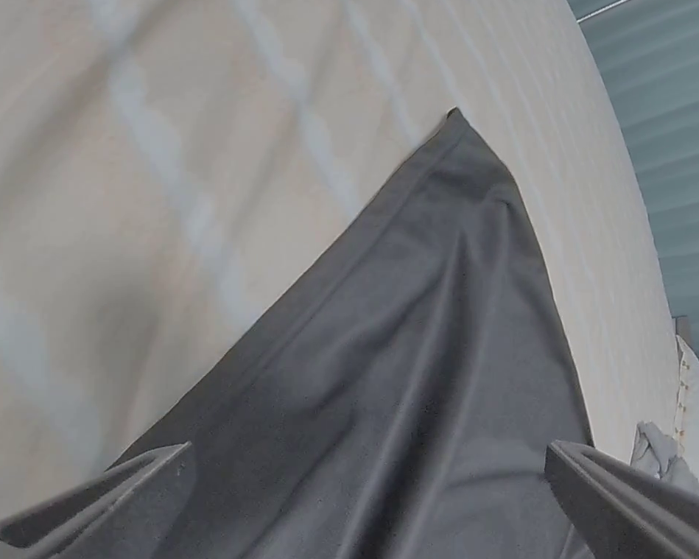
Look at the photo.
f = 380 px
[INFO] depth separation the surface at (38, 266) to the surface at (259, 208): 5 centimetres
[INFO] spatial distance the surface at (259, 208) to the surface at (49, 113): 9 centimetres
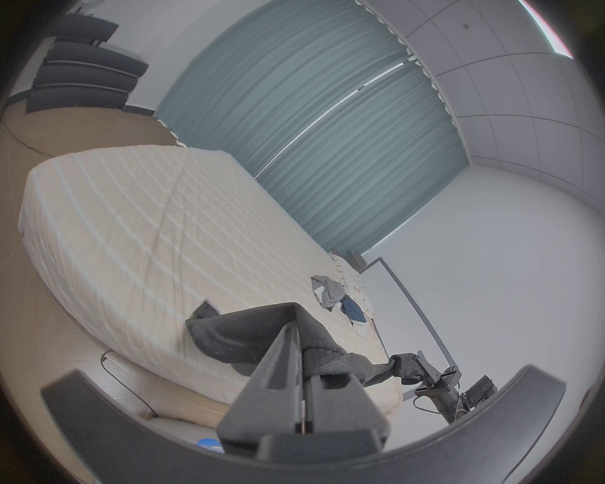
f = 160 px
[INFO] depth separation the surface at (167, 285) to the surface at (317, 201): 157 centimetres
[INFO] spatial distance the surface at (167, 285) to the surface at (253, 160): 166 centimetres
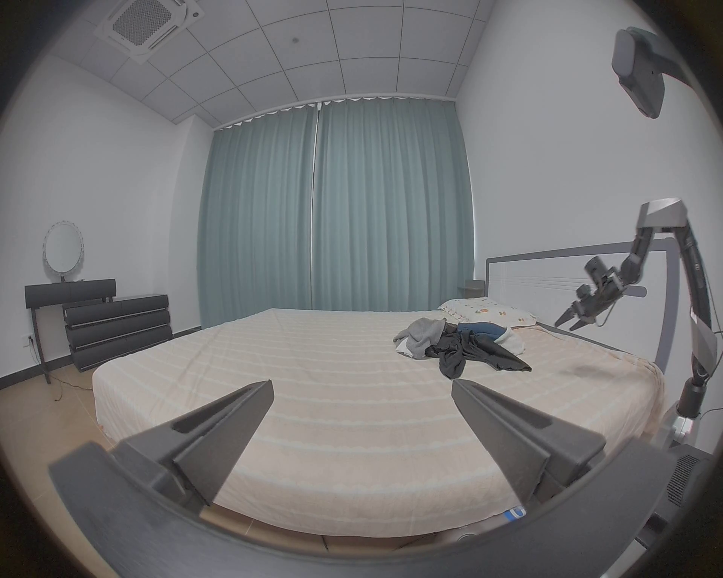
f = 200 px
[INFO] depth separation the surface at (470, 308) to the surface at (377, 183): 71 centimetres
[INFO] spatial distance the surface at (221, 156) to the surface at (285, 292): 215 centimetres
